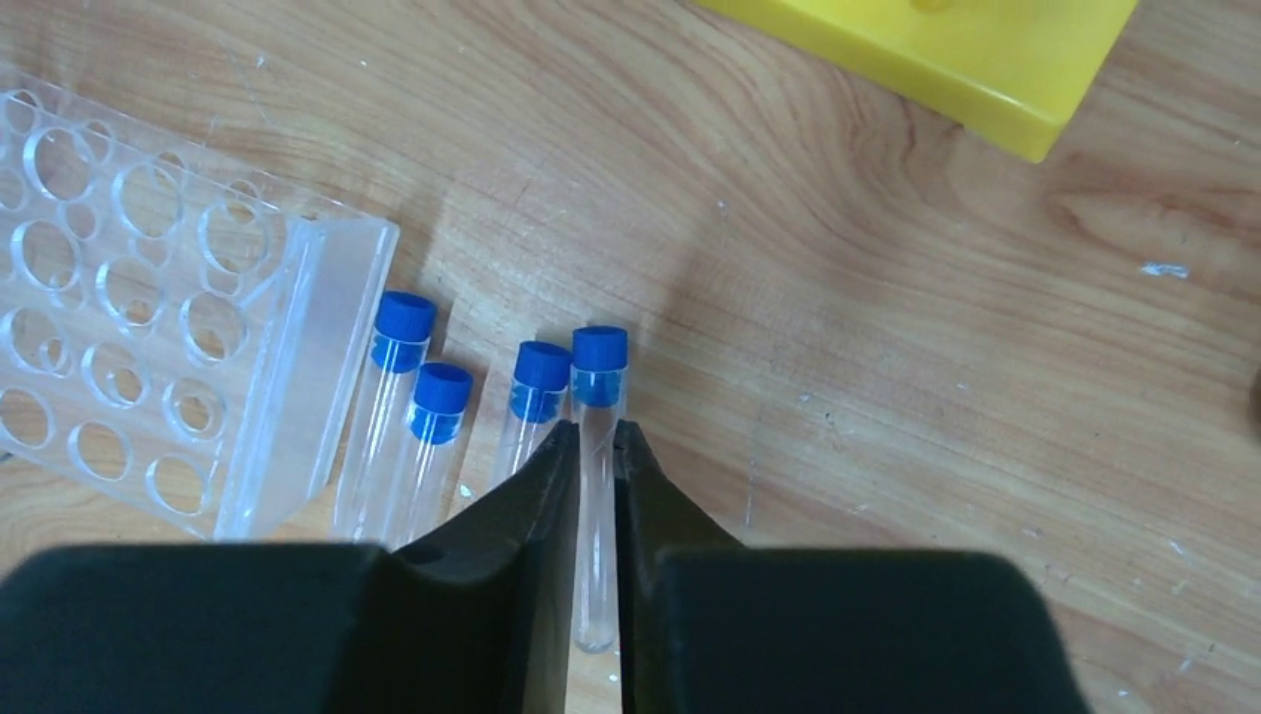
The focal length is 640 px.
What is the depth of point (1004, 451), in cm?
14.9
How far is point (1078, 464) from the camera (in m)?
0.147
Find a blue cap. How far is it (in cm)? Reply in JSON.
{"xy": [601, 342], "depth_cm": 14.6}
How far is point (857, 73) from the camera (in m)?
0.135
